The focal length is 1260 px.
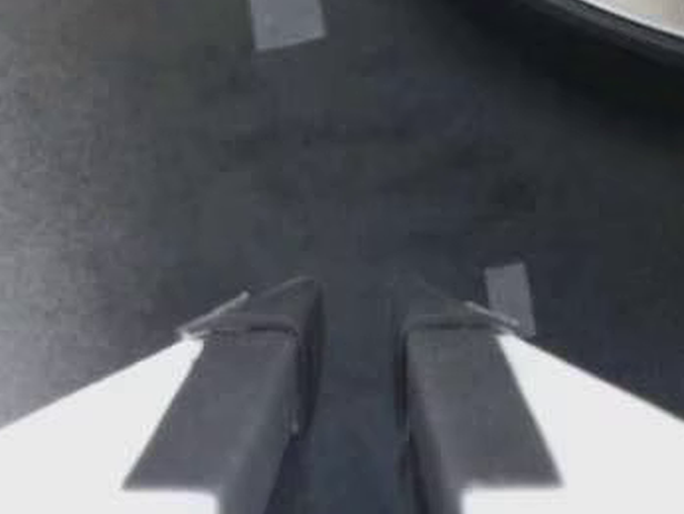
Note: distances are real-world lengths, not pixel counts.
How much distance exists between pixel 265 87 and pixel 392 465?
0.10 meters

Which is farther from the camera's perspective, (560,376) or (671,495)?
(560,376)

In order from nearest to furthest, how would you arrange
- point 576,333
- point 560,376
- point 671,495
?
point 671,495
point 560,376
point 576,333

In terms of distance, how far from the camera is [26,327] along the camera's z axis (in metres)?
0.33

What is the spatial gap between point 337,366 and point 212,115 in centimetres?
7.6

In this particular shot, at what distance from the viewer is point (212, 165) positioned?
331 millimetres

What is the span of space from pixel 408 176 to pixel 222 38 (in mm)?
65

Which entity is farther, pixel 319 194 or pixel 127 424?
pixel 319 194

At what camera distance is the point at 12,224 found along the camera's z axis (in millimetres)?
335

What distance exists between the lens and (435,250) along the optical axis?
0.32m

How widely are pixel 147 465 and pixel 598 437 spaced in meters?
0.03

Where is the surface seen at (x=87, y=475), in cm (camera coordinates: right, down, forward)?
(-1.5, 1.3, 7.3)

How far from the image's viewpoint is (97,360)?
0.32 m

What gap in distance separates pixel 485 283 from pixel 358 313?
0.105ft

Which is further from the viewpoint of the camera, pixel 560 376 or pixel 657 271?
pixel 657 271

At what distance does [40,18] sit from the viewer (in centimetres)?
35.0

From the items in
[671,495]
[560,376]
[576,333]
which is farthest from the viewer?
[576,333]

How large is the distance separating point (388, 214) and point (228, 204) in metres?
0.04

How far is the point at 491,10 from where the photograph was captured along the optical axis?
33.1 cm

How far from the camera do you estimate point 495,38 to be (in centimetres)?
32.9

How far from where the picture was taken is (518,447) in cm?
7.6

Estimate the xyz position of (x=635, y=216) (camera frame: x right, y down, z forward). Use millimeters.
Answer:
(72, -10, 310)

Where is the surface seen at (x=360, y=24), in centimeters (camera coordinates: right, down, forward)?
(0.5, -6.1, 33.5)
